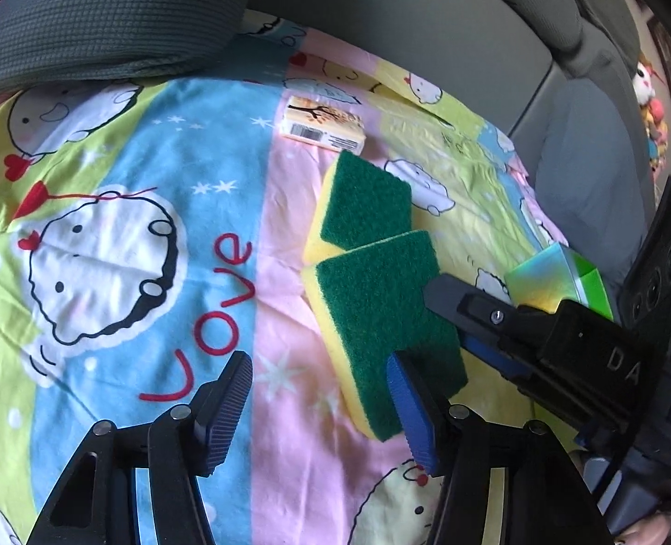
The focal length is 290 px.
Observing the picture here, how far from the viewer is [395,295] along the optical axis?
120mm

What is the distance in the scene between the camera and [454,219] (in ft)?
0.833

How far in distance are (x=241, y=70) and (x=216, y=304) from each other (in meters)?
0.288

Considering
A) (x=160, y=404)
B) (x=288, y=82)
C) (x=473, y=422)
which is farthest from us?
(x=288, y=82)

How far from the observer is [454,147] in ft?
1.184

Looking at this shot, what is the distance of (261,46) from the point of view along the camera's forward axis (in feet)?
0.966

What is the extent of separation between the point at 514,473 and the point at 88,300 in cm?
18.4

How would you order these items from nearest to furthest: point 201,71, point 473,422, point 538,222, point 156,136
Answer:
point 473,422, point 156,136, point 201,71, point 538,222

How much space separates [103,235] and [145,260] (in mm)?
34

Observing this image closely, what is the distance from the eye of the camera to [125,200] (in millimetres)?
133

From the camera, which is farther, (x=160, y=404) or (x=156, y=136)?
(x=156, y=136)

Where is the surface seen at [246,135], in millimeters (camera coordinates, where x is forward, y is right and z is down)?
(200, -69, -109)

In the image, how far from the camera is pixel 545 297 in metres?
0.198

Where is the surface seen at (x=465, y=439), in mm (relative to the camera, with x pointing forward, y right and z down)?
(61, 35, 44)

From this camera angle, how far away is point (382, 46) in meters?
0.340

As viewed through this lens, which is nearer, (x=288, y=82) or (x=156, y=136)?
(x=156, y=136)

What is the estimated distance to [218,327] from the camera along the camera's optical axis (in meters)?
0.127

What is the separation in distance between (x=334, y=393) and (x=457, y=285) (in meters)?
0.079

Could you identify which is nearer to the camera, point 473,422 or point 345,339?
point 473,422

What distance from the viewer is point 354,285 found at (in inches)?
4.54

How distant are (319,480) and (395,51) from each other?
52.0 cm

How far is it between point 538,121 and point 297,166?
59.0cm

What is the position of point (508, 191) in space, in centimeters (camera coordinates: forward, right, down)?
(38.4, 27.6, -13.1)
